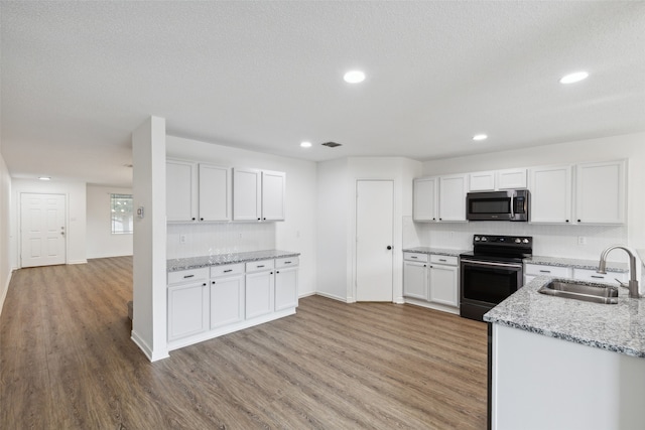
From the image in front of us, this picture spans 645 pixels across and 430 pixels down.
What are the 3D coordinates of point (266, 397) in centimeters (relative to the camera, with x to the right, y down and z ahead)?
(-45, 148, 250)

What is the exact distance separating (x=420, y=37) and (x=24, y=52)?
2384 millimetres

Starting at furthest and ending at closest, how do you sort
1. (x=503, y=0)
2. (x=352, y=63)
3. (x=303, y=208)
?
(x=303, y=208), (x=352, y=63), (x=503, y=0)

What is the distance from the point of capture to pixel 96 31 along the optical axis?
1.68 metres

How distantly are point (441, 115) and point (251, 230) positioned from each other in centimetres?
305

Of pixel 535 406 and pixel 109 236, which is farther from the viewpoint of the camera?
pixel 109 236

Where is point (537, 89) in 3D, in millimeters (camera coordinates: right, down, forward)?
(1698, -994, 2422)

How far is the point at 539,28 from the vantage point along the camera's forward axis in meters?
1.64

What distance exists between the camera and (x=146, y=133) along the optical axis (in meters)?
3.18

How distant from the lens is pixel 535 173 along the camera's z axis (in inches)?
163

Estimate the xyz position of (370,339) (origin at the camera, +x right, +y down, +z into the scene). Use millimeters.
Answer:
(565, 1476, 3625)

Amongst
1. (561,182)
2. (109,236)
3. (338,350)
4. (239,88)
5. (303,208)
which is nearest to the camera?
(239,88)

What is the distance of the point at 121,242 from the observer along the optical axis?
10.3 meters

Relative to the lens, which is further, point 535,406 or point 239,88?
point 239,88

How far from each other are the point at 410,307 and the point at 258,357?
2689 millimetres

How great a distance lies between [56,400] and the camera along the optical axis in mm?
2455

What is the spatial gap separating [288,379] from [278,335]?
1.01 metres

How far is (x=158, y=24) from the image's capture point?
1620 mm

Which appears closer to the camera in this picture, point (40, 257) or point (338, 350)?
point (338, 350)

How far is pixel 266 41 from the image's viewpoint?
5.81ft

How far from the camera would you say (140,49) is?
187 centimetres

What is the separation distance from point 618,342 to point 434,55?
177 centimetres

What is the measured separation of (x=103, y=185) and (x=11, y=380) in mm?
8464
